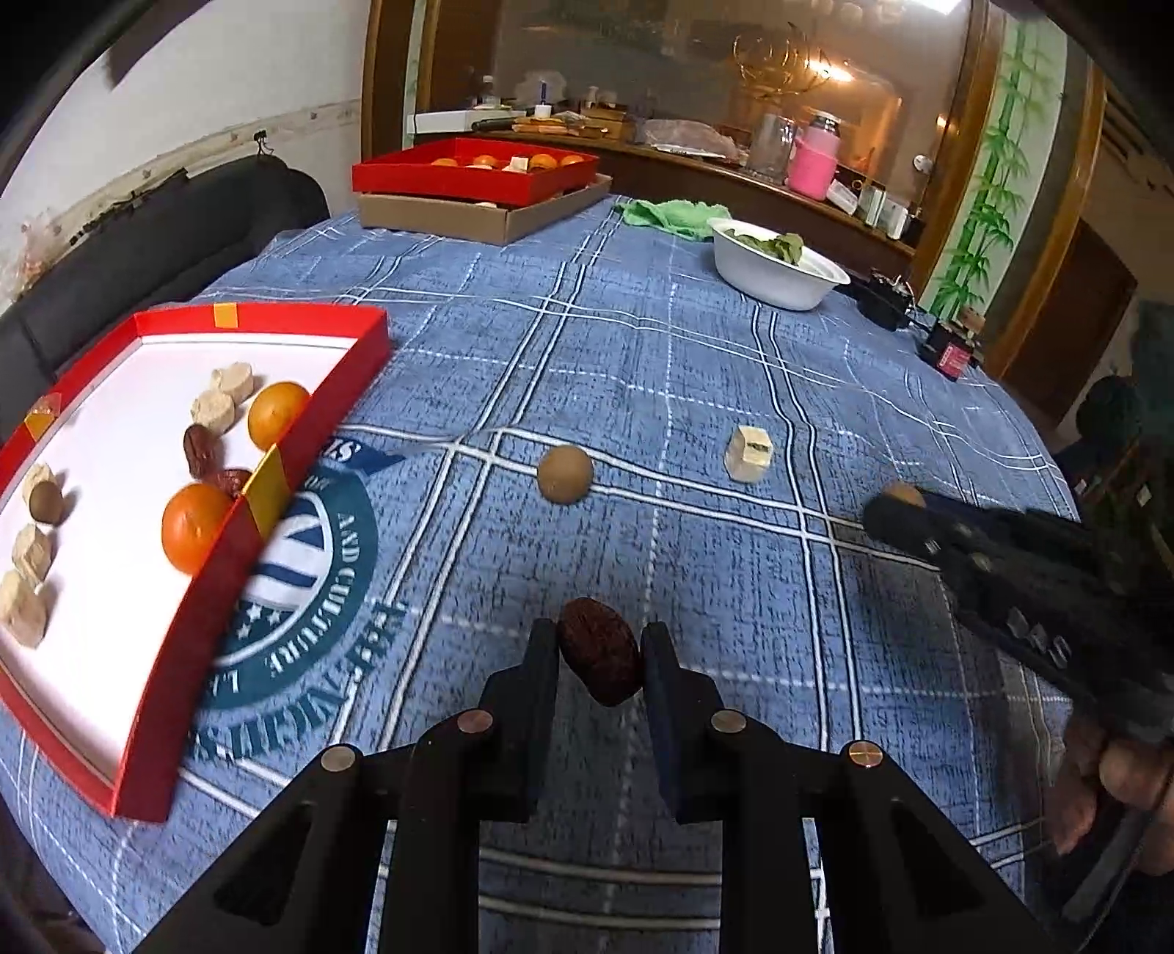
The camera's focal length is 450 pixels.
I'd like to know the width of the dark date. Report lengths in inches. Return JSON. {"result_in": 0.8}
What is the maximum extent of the dark date? Report lengths in inches. Return JSON. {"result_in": 1.2}
Where along the depth axis is the dark date, counting from the camera? Report lengths in inches. Return JSON. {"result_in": 4.4}
